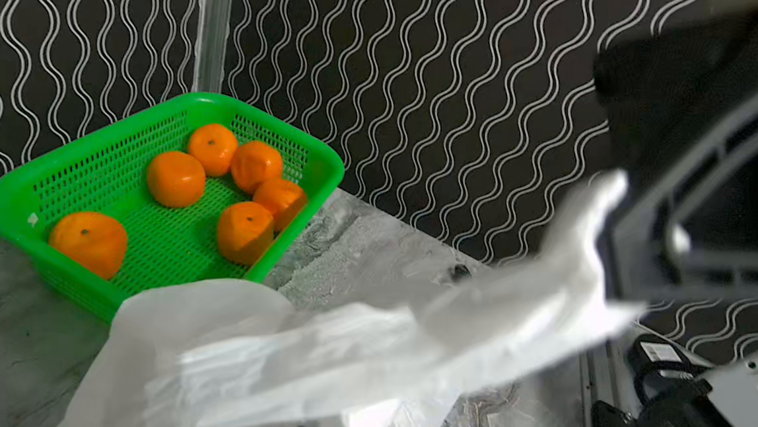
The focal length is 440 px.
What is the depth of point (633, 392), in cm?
59.1
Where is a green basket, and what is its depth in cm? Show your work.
Location: (90, 176)
Edges: (35, 266), (323, 143)
Size in the image = sqrt((323 - 35)**2 + (266 - 143)**2) = 313 px
Physical size ~ 38.8 cm
Depth = focal length * physical size / size in the image = 440 * 38.8 / 313 = 54.5 cm
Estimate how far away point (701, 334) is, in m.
0.68
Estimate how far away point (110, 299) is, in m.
0.37
